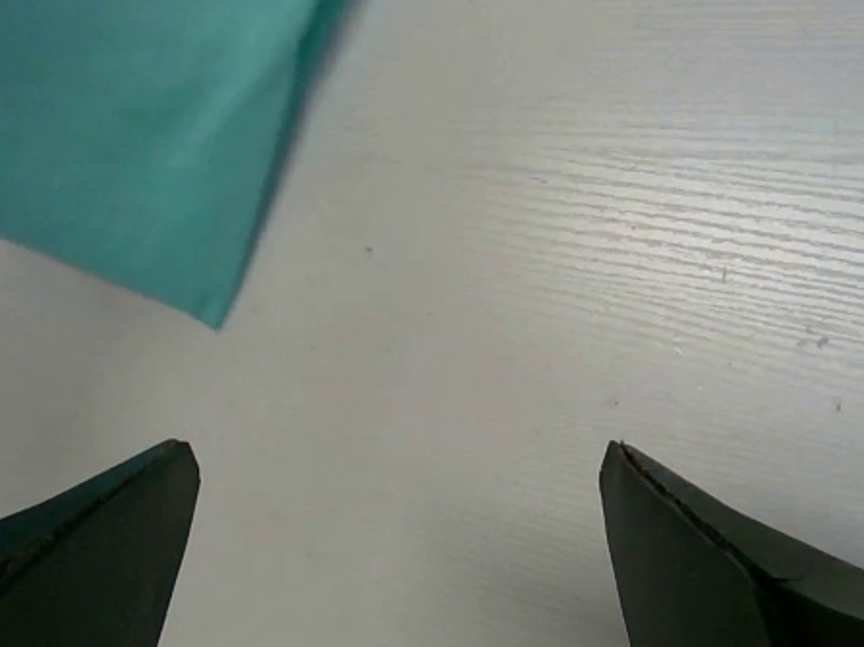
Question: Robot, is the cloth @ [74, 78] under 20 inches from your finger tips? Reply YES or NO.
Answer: YES

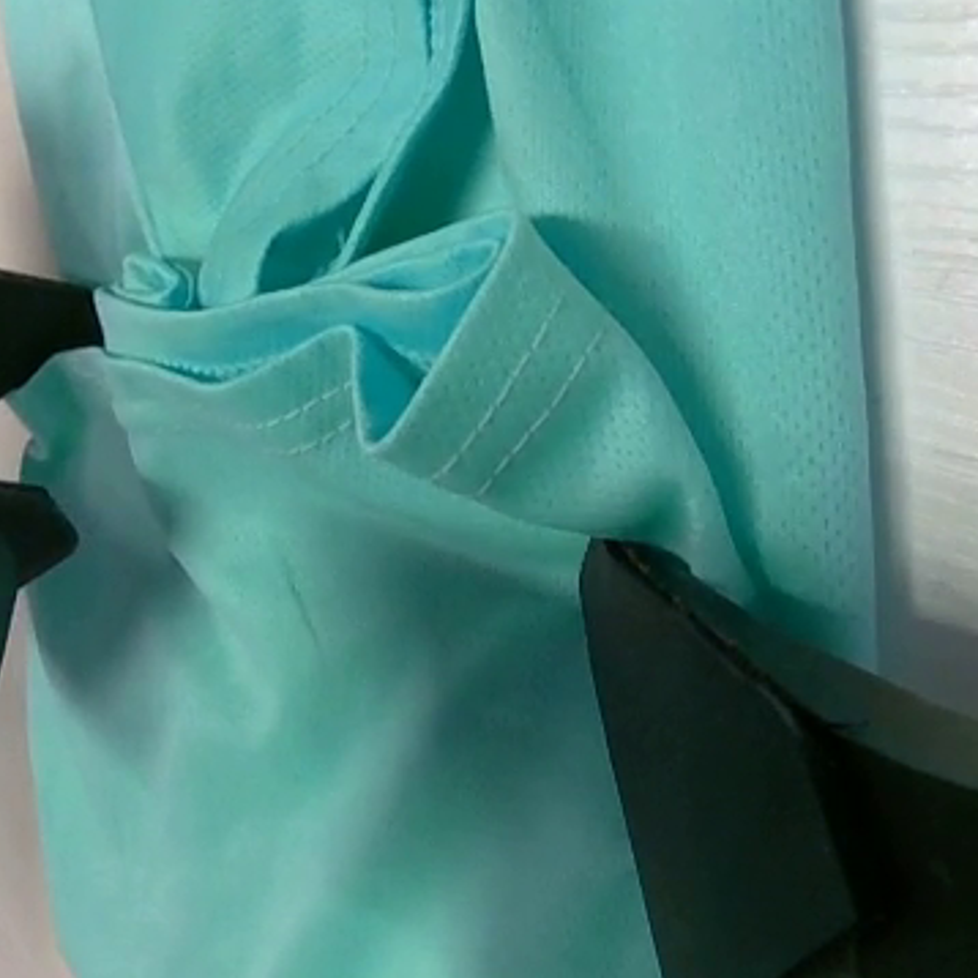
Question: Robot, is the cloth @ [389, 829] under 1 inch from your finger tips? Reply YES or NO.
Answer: NO

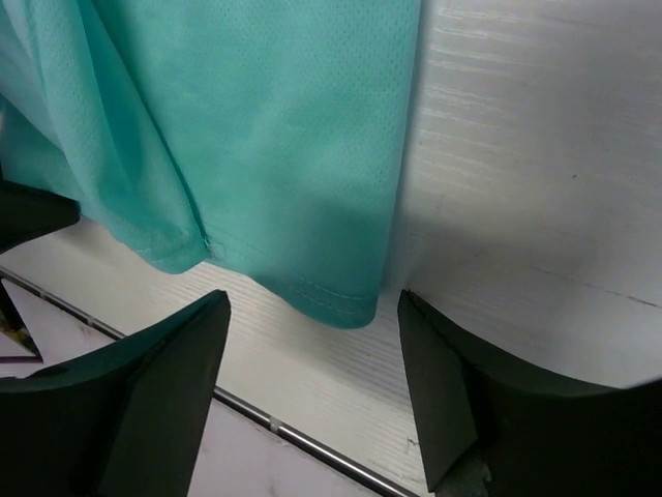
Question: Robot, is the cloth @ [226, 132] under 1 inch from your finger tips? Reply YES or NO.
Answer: NO

